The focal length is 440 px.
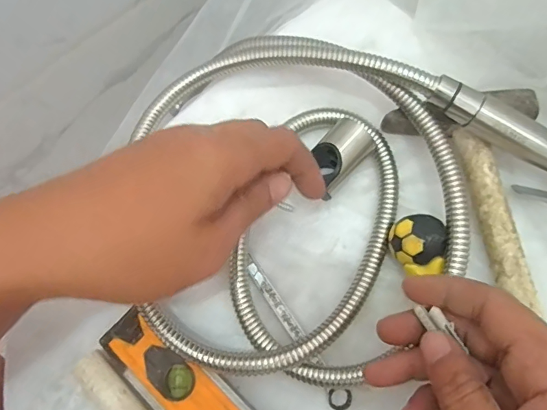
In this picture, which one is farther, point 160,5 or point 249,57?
point 160,5

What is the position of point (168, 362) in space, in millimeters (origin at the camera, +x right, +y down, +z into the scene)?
(-66, 98, 277)

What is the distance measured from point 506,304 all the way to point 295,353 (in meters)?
0.118

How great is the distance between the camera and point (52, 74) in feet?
1.759

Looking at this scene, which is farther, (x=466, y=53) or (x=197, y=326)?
(x=466, y=53)

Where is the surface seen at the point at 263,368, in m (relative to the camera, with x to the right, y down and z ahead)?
(-0.006, 0.094, 0.256)

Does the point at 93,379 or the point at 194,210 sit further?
the point at 93,379

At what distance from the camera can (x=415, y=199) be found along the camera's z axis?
310 millimetres

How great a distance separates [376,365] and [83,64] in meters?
0.506

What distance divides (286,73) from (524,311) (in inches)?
8.74

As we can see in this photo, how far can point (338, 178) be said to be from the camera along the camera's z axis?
0.966 ft

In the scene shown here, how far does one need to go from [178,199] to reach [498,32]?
0.834 feet

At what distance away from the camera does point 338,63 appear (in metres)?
0.301

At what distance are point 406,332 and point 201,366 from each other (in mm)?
122

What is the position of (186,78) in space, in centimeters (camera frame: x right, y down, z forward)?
(-6.3, -9.2, 32.2)

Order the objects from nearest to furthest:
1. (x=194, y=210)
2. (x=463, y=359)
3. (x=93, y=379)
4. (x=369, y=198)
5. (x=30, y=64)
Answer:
(x=194, y=210) < (x=463, y=359) < (x=93, y=379) < (x=369, y=198) < (x=30, y=64)

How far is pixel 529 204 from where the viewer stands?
29.5 cm

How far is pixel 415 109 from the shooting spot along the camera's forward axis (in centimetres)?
29.0

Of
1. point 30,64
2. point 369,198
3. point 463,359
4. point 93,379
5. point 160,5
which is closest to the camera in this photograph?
point 463,359

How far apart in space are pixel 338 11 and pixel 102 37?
0.335m

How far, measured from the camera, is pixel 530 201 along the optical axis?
11.59 inches

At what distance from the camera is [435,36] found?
1.070 ft

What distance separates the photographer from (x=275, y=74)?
0.330 metres
